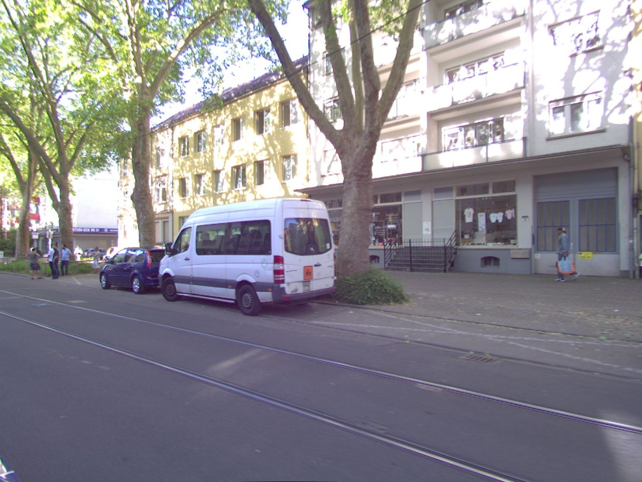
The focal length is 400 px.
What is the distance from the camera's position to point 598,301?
35.5 feet

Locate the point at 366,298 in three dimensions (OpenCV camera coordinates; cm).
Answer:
(112, 138, 999)

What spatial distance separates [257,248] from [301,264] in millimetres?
1019

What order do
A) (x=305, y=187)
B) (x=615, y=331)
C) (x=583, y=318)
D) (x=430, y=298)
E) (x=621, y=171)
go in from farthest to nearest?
(x=305, y=187) > (x=621, y=171) > (x=430, y=298) > (x=583, y=318) > (x=615, y=331)

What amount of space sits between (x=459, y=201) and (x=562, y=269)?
6.07 m

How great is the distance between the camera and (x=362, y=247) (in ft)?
35.1

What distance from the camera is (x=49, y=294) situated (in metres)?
14.1

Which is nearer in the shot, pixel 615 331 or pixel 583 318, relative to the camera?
pixel 615 331

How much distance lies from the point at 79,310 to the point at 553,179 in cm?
1802

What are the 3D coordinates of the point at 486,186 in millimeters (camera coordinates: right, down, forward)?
(8705, -2794, 21927)

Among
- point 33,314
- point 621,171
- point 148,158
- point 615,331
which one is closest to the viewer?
point 615,331

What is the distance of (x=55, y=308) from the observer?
1014 cm

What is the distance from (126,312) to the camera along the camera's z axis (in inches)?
385

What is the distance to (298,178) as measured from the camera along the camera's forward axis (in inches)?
1027

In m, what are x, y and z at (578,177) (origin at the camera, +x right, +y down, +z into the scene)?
(10.25, -2.47, 16.81)

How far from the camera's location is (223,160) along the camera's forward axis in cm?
3137

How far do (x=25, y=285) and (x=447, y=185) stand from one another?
831 inches

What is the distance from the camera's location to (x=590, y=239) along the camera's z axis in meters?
16.6

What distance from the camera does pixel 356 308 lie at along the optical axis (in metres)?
9.78

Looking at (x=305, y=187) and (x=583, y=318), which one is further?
(x=305, y=187)

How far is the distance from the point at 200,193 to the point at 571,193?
2705cm

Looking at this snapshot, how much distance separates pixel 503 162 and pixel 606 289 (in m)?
6.88

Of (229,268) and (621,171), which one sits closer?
(229,268)
